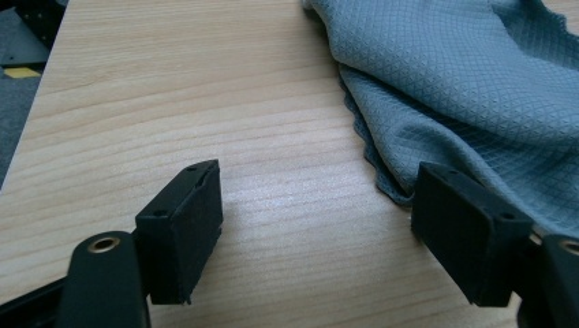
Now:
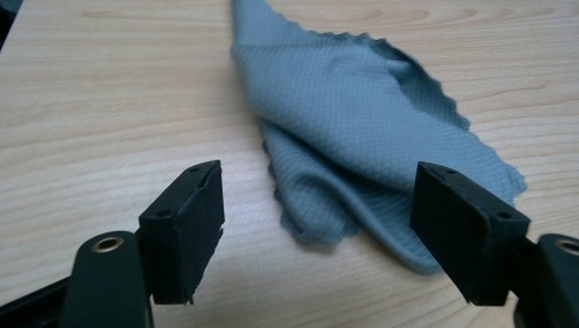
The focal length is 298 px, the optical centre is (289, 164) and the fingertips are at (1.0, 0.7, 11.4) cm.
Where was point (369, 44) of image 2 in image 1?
out of view
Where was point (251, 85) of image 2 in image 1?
[337, 24]
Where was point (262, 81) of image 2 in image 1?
[351, 18]
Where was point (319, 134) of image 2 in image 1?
[424, 79]
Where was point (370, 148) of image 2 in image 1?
[492, 91]
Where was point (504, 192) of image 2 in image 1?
out of view
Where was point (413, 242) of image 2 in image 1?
[548, 210]
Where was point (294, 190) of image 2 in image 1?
[397, 145]
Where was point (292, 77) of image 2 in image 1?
[385, 13]
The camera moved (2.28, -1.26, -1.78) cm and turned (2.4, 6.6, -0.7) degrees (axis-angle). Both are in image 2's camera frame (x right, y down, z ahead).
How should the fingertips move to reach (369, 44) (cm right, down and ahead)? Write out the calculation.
In image 1: out of view, so can't triangulate
Estimated depth ≈ 17.6 cm
Right of the camera = (x - centre x) * depth / focal length = (369 - 289) * 17.6 / 298 = 4.7 cm
Down from the camera = (y - centre y) * depth / focal length = (44 - 164) * 17.6 / 298 = -7.1 cm
From the fingertips = (right, down, depth) - fingertips = (4.7, -7.1, 17.6) - (1.0, 0.7, 11.4) = (3.7, -7.8, 6.2) cm
Is that point where the fingertips would close? no
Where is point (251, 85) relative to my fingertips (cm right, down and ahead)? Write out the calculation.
In image 1: (337, 24)
Lens distortion: small
Corrected for the turn = (337, 24) rotated by (-2.4, -6.6, 0.7) degrees = (303, 41)
Shift in x = 303 - 251 = 52 px
Pixels from centre = 303 - 289 = 14 px
Depth = (focal length * move right - pixels from centre * move ahead) / shift = (298 * 2.28 - 14 * (-1.78)) / 52 = (679.44 - (-24.92)) / 52 = 704.36 / 52 = 13.5 cm
Right of the camera = (x - centre x) * depth / focal length = (251 - 289) * 13.5 / 298 = -1.7 cm
Down from the camera = (y - centre y) * depth / focal length = (85 - 164) * 13.5 / 298 = -3.6 cm
From the fingertips = (right, down, depth) - fingertips = (-1.7, -3.6, 13.5) - (1.0, 0.7, 11.4) = (-2.7, -4.3, 2.1) cm
Is that point where the fingertips would close? no
